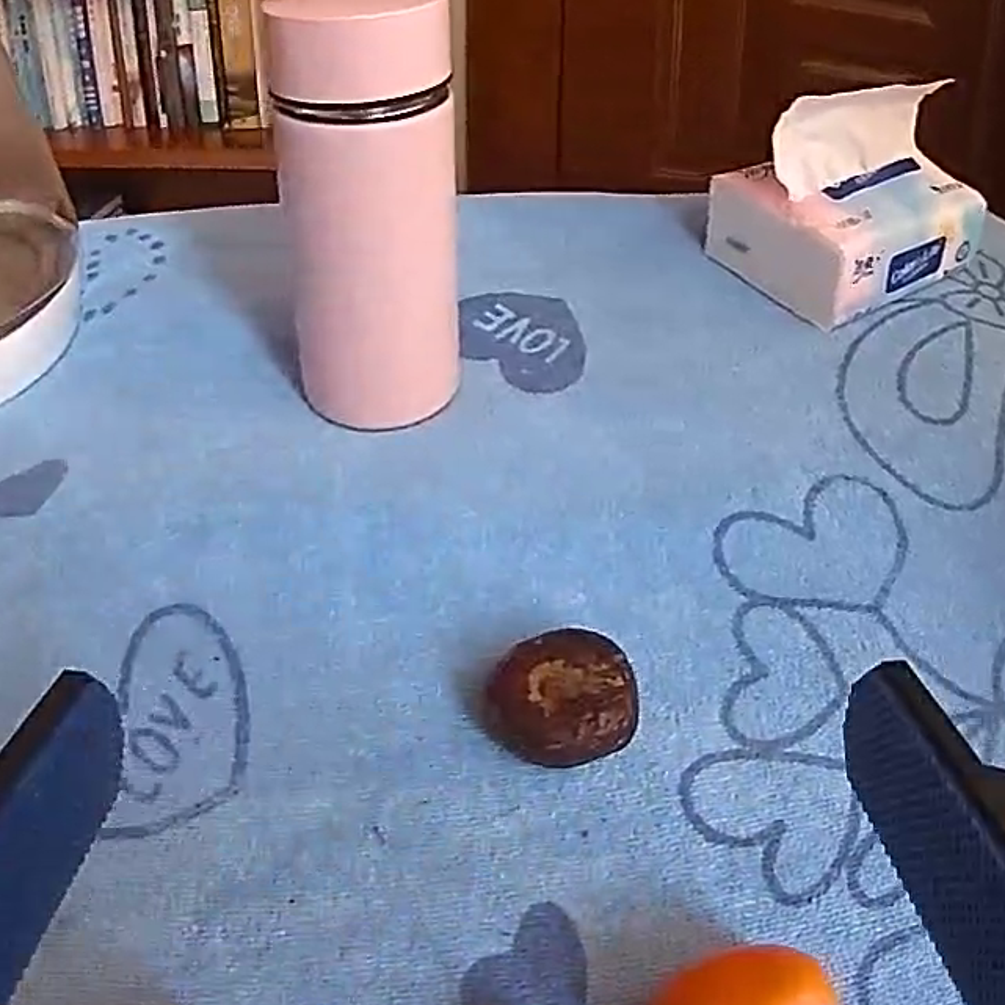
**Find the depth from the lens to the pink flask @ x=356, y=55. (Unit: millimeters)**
About 285 mm

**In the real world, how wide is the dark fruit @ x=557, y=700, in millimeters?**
About 39 mm

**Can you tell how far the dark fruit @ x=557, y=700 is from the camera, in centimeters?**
About 24.5 cm

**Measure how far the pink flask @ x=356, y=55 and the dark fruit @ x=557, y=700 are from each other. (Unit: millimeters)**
About 199 mm

